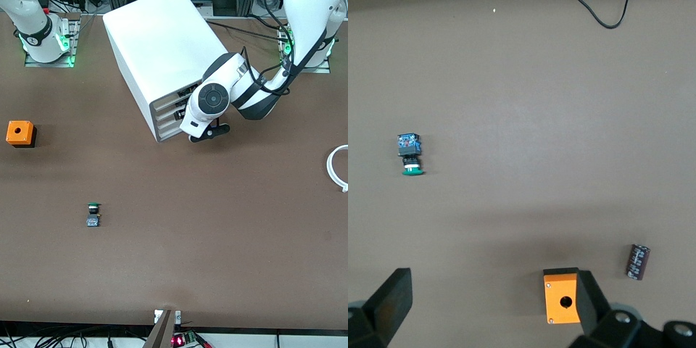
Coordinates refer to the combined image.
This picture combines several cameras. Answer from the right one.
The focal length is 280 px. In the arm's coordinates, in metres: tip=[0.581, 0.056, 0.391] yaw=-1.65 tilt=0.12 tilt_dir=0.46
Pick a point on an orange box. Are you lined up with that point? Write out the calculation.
Orange box: pixel (562, 294)
Going straight down, the gripper lands at: (520, 203)
Offset right in the image ≈ 0.076 m
Offset up in the image ≈ -0.162 m
Image right, in the arm's axes = (cos(yaw), sin(yaw)) = (cos(-1.65), sin(-1.65)) = (-0.079, -0.997)
Image up, in the arm's axes = (-sin(yaw), cos(yaw)) = (0.997, -0.079)
Move = offset right · image right + offset up · image up = 0.076 · (-0.079, -0.997) + (-0.162) · (0.997, -0.079) = (-0.168, -0.063) m
Target = tip + move = (0.581, 0.056) + (-0.168, -0.063) = (0.413, -0.007) m
Length of the move = √((-0.168)² + (-0.063)²) = 0.179 m
Lined up (within 0.02 m)? 0.179 ≥ 0.02, so no
